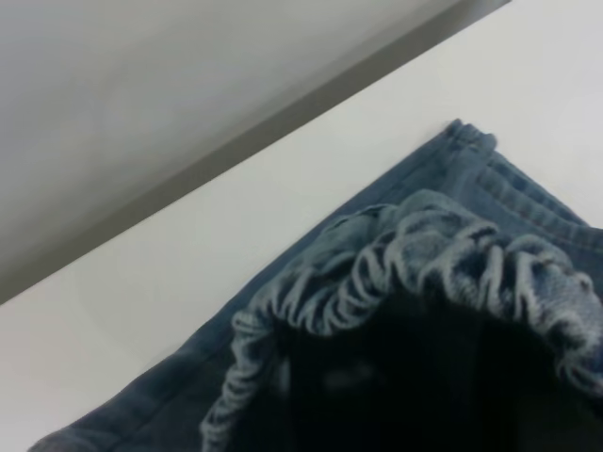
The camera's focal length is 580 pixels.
distance from pixel (578, 71) to pixel (41, 88) (cm): 46.6
direct distance pixel (250, 72)–pixel (480, 80) (cm): 20.9
viewer distance to pixel (312, 90) (cm): 64.2
lens-to-pixel (578, 71) distance (cm): 55.0
pixel (492, 35) depth from viewpoint (cm): 54.8
distance camera to pixel (480, 80) (cm): 51.8
